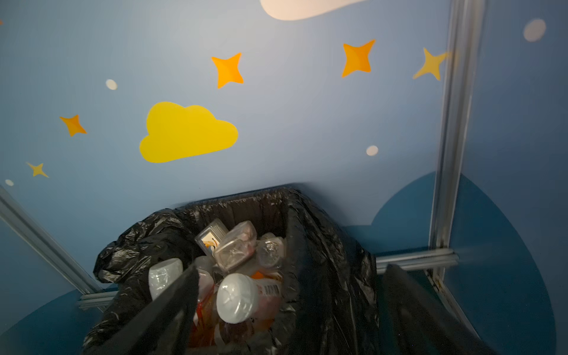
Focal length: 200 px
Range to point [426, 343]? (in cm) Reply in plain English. In camera coordinates, point [426, 343] has a depth of 6.5 cm.
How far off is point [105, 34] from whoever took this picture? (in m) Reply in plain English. Point [105, 34] sits 0.387 m from the camera.
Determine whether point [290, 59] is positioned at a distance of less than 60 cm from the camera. yes
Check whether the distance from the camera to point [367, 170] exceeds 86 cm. no
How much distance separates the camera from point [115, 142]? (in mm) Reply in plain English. The distance between the lens and point [115, 142] is 485 mm.
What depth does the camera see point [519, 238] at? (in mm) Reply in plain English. In camera coordinates, point [519, 238] has a depth of 355 mm.
